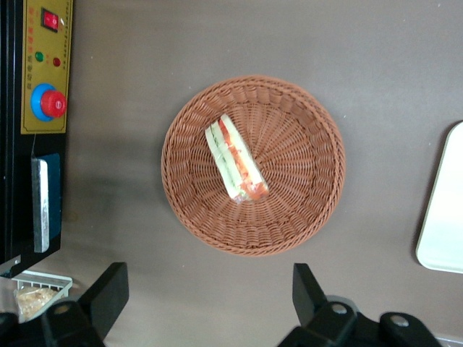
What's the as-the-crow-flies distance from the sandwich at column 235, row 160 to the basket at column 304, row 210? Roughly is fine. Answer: ~6 inches
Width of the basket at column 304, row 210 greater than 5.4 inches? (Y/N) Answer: Y
